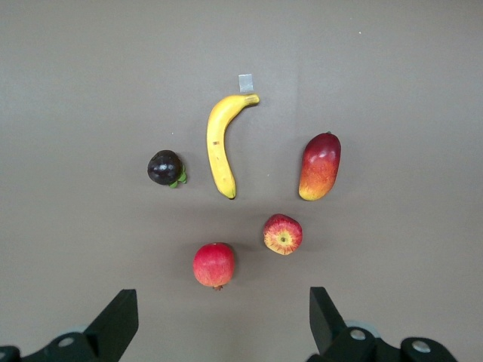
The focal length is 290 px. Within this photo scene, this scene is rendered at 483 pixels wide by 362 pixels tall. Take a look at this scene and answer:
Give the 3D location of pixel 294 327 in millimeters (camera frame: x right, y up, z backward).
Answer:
(102, -292, -591)

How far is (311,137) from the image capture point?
20.90 inches

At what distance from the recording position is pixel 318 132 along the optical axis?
1.735 feet

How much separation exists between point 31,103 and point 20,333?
0.482m

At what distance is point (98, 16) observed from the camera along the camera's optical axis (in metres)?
0.512

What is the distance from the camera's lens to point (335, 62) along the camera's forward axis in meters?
0.508

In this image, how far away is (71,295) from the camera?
0.601 m

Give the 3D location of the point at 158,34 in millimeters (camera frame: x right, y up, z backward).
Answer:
(-152, 265, -513)

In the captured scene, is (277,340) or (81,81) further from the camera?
(277,340)

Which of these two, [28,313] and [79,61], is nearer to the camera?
[79,61]

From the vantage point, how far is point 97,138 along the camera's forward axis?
1.795ft

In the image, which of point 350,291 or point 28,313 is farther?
point 28,313

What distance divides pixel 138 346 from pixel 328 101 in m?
0.623

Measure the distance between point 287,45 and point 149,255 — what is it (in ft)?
1.553

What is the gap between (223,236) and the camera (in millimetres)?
568

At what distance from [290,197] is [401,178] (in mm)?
205

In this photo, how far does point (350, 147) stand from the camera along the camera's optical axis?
1.738ft

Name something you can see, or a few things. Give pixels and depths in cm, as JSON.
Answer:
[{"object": "yellow banana", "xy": [220, 146], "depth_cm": 50.2}, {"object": "pomegranate", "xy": [215, 264], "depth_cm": 51.2}, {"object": "mango", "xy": [319, 166], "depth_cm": 48.3}, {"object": "dark purple fruit", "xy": [166, 168], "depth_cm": 49.5}, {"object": "red-yellow apple", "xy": [284, 234], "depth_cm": 49.7}]
